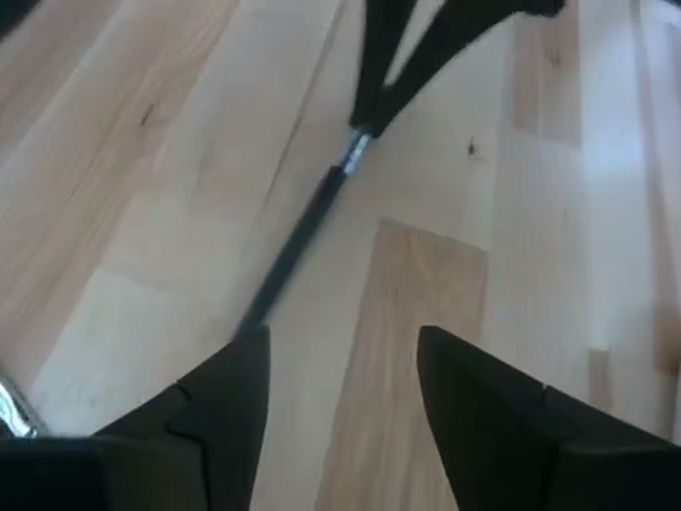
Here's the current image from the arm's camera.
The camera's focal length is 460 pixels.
Work out how far the brush handle at x=295, y=256 is from the camera's viewpoint. [centimetres] Digits only.
16.4
How far off is the spot at x=666, y=251 from the brush handle at x=295, y=256, in centimetres? Digits only.
16.9
What is the distance between the camera and the spot at x=39, y=20, in centimetres? Digits only.
17.8
